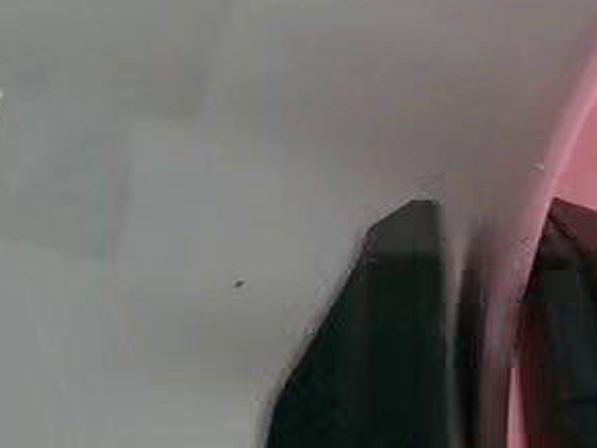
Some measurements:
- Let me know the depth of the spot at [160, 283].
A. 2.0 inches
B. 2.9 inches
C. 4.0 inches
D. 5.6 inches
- D
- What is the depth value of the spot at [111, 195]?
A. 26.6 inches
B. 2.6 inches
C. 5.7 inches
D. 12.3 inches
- C
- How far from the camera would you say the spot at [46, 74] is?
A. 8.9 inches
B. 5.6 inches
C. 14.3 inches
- B
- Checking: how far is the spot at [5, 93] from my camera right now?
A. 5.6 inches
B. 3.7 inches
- A
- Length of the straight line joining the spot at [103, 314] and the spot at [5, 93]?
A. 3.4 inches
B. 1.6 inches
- B
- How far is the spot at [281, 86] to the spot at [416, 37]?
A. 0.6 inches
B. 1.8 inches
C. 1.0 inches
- C
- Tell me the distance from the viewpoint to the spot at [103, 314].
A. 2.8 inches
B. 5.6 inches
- B
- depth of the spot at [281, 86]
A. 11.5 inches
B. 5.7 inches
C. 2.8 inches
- B
